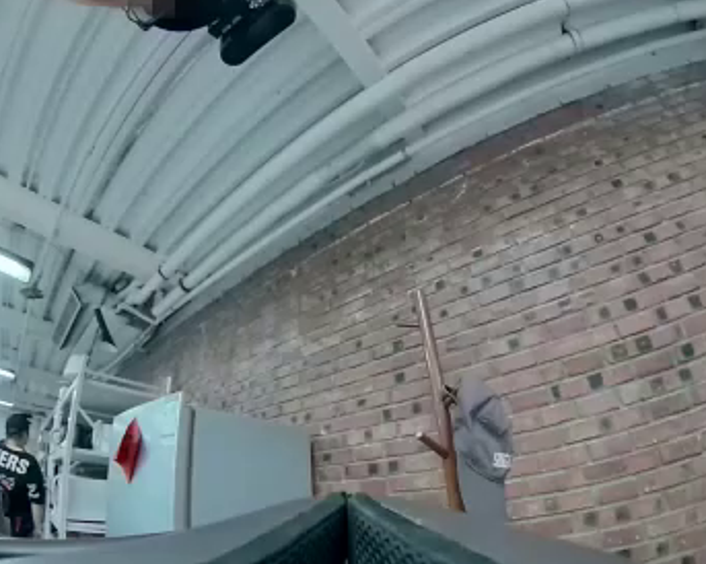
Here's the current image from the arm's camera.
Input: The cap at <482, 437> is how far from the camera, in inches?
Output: 19.1 inches
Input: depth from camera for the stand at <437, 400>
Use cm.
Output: 62.8 centimeters
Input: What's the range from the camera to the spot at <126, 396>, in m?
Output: 1.711 meters
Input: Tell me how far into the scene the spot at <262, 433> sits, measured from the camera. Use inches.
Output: 33.9 inches
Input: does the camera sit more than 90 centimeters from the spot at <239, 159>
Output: yes
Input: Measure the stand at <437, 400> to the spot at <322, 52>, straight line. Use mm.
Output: 1549 millimeters
